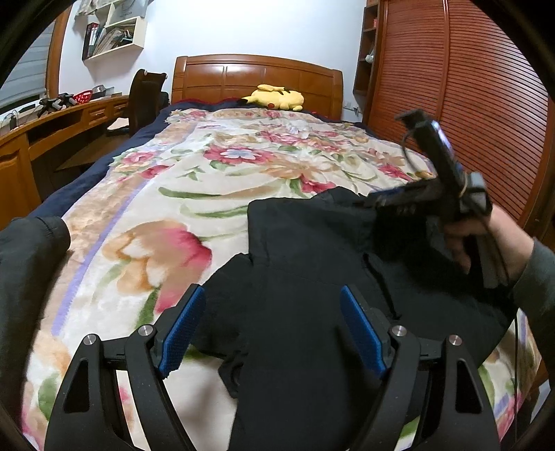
1. Kindly provide the distance between the spot at pixel (150, 222) and the spot at pixel (321, 81). Give it in m.
About 1.79m
2. Let me know how far beyond the spot at pixel (456, 204) the spot at pixel (321, 81) sits along the viewing direction. Give it in m.
About 1.28m
3. In three-dimensional space, how far apart are the spot at pixel (456, 204) and the spot at pixel (271, 294)? Give it in m.
About 0.20m
4. What's the depth to the spot at pixel (262, 80)? Give it in m.
About 1.35m
